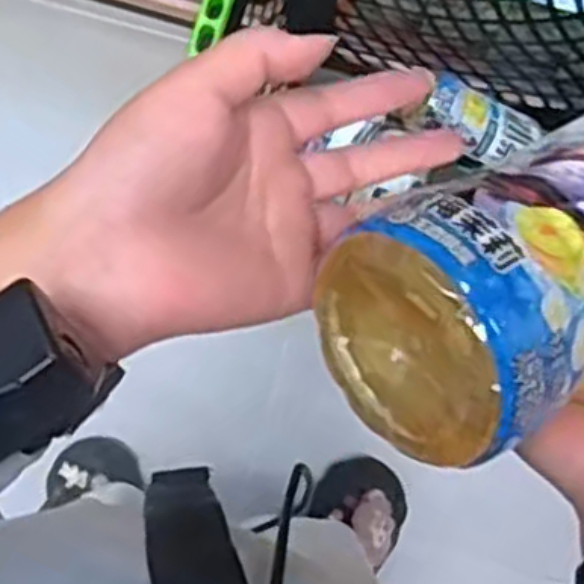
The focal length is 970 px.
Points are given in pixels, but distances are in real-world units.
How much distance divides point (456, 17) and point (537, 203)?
34.56 inches

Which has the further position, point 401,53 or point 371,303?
point 401,53

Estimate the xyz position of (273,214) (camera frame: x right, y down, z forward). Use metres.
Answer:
(-0.006, -0.027, 0.334)

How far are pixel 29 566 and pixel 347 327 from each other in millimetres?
157

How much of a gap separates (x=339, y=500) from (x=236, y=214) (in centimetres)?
100.1

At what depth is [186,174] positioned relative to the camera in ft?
0.973

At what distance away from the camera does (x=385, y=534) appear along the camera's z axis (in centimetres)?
125.1

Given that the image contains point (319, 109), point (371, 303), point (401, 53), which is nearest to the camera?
point (371, 303)

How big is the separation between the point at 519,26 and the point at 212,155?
2.921ft

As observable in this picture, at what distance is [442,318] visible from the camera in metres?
0.284

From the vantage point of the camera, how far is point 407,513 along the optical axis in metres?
1.341

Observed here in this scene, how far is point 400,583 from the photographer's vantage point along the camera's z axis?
4.334 feet

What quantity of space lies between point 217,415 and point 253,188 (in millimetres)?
1142

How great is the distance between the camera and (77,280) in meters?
0.283

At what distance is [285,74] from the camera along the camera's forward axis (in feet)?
1.047

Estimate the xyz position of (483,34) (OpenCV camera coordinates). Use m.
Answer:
(0.230, -0.310, 1.146)

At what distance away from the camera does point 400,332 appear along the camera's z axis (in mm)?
311

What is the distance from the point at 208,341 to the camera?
1444 millimetres

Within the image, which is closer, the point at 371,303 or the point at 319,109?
the point at 371,303

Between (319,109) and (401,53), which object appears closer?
(319,109)

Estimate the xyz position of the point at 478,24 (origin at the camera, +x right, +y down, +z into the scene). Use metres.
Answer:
(0.220, -0.315, 1.126)

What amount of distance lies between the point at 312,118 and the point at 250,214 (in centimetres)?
5.3

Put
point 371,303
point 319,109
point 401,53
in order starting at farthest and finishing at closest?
point 401,53, point 319,109, point 371,303
